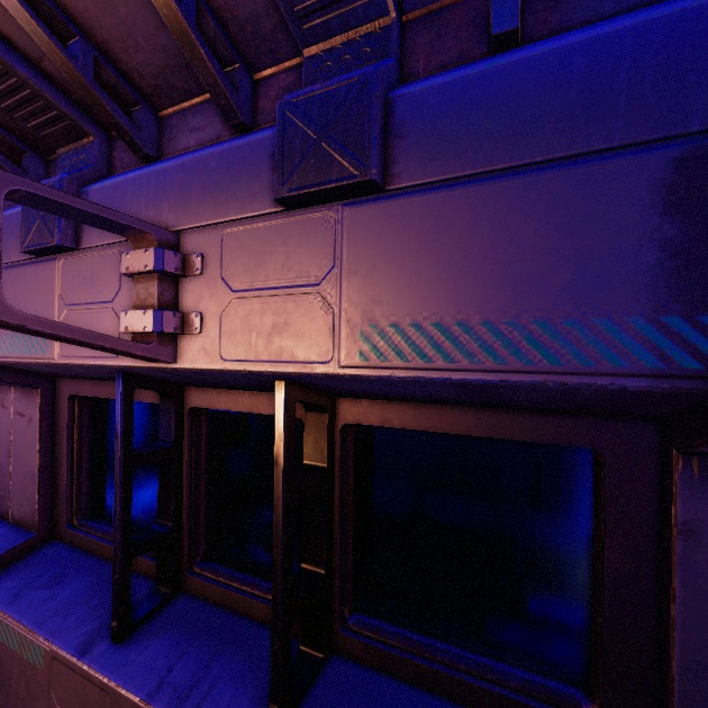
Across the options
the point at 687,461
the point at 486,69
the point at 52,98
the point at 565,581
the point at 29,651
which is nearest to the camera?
the point at 486,69

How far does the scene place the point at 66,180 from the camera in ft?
6.52

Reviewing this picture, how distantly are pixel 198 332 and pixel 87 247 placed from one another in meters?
1.00

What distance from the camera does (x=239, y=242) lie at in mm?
1562

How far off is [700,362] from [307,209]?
1319mm

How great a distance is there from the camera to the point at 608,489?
4.72 feet

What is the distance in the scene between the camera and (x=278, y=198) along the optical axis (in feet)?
4.40

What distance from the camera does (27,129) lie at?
2144 millimetres

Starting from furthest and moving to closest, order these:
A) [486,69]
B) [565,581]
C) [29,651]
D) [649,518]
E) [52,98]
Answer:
[29,651]
[52,98]
[565,581]
[649,518]
[486,69]

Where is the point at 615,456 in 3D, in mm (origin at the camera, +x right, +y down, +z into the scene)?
(1038, 408, 1433)

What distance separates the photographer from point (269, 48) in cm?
160

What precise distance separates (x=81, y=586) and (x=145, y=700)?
1170 mm

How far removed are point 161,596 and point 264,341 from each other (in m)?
2.07

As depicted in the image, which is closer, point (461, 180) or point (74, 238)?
point (461, 180)

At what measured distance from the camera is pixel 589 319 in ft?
3.35

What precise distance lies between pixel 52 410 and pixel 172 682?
7.80ft

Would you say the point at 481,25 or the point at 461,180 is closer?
the point at 461,180

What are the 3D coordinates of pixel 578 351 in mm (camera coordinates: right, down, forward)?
(641, -8, 1032)

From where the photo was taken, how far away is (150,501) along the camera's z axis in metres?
2.84

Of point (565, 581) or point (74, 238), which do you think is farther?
point (74, 238)

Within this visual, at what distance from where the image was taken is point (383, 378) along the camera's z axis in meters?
1.29

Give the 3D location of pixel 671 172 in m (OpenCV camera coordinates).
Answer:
(0.83, -0.48, 0.95)

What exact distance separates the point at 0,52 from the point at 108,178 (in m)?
0.63
